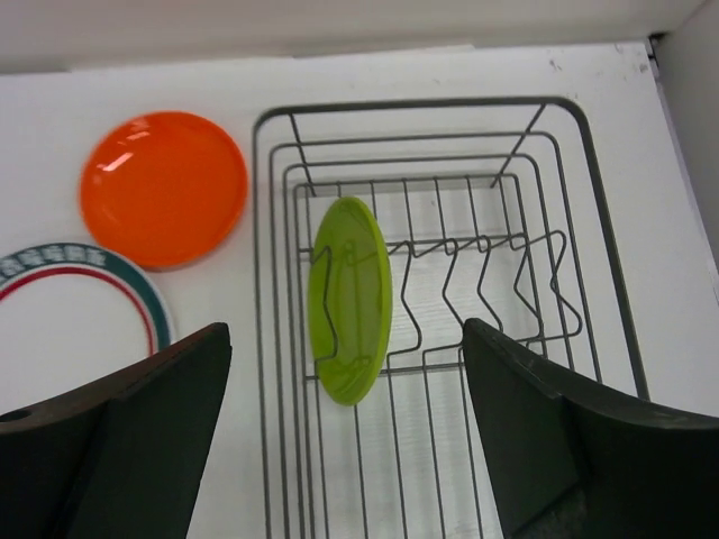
The width of the orange plate at 163,184 is 0.15 metres.
Checking the orange plate at 163,184 against the lime-green plate at 351,275, the one with less depth is the lime-green plate.
The distance from the camera to the rack is 0.43 metres.
The Euclidean distance from the lime-green plate at 351,275 to the rack at 473,185 measures 0.20 metres.
